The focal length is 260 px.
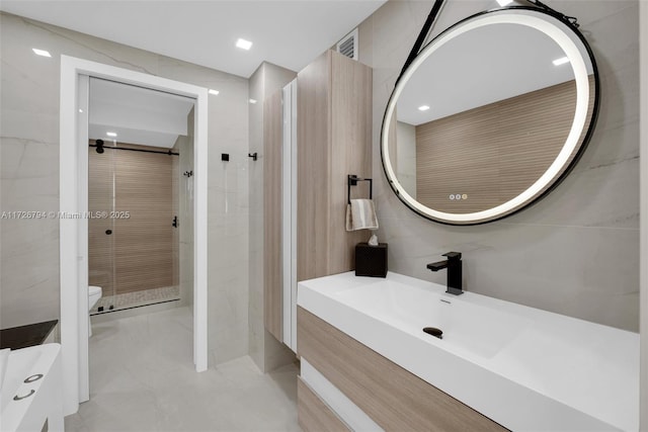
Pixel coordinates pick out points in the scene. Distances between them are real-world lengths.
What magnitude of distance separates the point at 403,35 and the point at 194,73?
1696 millimetres

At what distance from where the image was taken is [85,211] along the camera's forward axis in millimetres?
1844

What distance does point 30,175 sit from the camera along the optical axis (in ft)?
5.34

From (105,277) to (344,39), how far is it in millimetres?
2970

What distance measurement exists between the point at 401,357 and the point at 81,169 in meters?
2.33

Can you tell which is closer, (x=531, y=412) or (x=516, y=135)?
(x=531, y=412)

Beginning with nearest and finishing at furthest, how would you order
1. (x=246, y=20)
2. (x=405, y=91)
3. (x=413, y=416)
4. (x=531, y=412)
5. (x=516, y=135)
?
(x=531, y=412)
(x=413, y=416)
(x=516, y=135)
(x=405, y=91)
(x=246, y=20)

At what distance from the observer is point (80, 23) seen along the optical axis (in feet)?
5.52

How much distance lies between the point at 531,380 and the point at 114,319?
11.4 feet

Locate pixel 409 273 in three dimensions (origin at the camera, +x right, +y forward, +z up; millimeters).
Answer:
(446, 1364, -301)

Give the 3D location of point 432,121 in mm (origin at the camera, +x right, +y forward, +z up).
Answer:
(526, 1266, 455)

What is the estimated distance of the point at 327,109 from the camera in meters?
1.39

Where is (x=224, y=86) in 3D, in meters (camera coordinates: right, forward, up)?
(-0.87, 2.28, 1.13)

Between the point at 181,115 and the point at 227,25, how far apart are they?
1.16 meters

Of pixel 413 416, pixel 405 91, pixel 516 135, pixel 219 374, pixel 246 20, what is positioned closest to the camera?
pixel 413 416

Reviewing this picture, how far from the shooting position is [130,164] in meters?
2.62

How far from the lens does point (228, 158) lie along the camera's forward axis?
2283 mm

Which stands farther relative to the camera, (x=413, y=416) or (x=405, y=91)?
(x=405, y=91)

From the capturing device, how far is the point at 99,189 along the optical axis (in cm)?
219

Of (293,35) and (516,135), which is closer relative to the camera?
(516,135)

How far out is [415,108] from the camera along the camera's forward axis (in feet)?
4.35

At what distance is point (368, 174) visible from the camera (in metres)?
1.57

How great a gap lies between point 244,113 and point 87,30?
111 cm
